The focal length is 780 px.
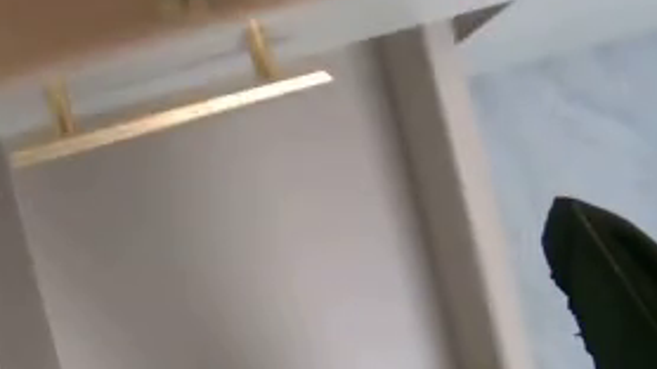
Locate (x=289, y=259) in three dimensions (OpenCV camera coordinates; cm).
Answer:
(-3.3, 5.9, 61.1)

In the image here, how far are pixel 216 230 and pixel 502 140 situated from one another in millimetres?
462

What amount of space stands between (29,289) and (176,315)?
118mm

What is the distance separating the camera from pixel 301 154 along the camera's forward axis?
1.986 ft

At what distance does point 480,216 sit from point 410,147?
0.092 metres

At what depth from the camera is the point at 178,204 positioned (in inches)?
23.60

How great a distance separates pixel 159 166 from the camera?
596 millimetres

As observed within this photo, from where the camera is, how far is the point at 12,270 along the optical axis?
1.813ft

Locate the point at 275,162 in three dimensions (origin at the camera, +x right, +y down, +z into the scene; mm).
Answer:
(-43, -17, 604)

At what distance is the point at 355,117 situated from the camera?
23.90 inches

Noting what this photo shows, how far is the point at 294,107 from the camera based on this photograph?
1.969ft

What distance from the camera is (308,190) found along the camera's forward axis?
60.8 centimetres

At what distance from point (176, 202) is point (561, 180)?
1.769ft

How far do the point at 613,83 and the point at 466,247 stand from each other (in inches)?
19.07

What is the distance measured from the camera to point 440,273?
61.8 centimetres

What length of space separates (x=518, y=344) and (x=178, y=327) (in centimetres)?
25.6

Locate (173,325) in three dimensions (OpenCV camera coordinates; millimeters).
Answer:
(-125, 114, 607)

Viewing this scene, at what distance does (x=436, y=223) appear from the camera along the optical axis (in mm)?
604
